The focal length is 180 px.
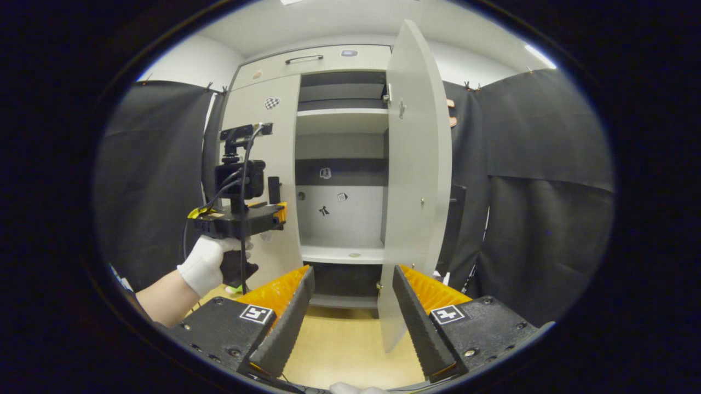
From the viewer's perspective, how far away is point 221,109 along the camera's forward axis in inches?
13.89

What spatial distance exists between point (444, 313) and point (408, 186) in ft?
0.685

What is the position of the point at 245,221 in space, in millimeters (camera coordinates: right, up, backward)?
(-123, -27, -175)

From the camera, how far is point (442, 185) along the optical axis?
0.140 metres

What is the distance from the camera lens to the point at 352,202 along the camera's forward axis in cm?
77.6

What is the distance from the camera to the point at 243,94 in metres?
0.361

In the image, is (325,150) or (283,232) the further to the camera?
(325,150)

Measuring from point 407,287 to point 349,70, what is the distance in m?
0.540

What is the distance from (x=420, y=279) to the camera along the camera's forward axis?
0.114 metres

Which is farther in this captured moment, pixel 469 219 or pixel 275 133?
pixel 469 219

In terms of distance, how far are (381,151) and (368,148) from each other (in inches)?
2.22

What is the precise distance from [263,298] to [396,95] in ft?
1.263

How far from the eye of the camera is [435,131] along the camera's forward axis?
138 millimetres

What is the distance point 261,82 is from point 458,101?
1.141 meters

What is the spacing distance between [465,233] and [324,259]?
95.7cm

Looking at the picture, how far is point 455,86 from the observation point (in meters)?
0.799

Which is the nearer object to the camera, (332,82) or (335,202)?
(332,82)

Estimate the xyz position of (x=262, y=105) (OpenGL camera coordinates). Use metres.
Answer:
(-0.249, 0.301, -0.371)

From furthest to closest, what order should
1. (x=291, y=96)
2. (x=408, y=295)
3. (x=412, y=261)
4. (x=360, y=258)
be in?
(x=360, y=258) → (x=291, y=96) → (x=412, y=261) → (x=408, y=295)

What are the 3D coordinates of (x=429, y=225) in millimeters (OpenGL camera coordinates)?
(76, -27, -159)

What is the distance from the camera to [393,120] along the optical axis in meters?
0.328

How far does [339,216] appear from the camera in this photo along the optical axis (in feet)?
2.626

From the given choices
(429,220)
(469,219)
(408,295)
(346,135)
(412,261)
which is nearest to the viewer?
(408,295)
